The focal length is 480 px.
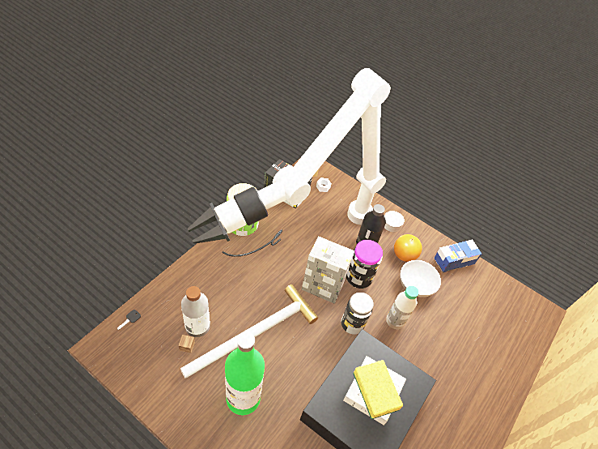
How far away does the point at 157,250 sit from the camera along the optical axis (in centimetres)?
211.9

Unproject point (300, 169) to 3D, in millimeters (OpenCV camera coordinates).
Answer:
(3, -111, 976)

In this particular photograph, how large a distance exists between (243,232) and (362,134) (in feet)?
1.403

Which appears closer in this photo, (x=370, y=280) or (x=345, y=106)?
(x=345, y=106)

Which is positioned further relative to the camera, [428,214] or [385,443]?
[428,214]

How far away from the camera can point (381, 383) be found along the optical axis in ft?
3.255

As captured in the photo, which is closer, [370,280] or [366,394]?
[366,394]

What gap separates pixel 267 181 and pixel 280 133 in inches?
51.49

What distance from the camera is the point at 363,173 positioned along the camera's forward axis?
127.5cm

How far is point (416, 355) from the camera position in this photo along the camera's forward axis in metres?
1.177

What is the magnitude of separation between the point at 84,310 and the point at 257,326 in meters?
1.070

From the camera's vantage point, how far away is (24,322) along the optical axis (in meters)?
1.852

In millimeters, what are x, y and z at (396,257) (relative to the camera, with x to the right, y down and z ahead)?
(274, 92, 1354)

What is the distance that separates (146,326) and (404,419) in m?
0.624

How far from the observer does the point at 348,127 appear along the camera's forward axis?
3.240 feet

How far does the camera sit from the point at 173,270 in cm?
125.2

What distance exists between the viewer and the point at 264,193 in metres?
0.971
